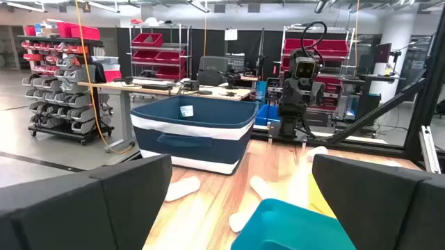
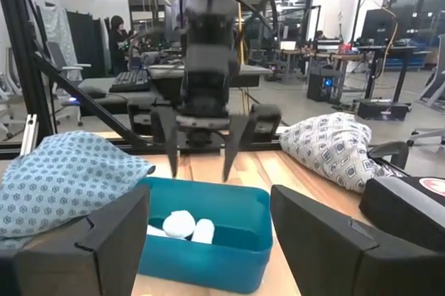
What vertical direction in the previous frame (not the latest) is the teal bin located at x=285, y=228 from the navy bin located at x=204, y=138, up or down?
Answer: down
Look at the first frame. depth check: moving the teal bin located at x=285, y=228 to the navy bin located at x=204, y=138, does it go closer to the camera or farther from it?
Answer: farther
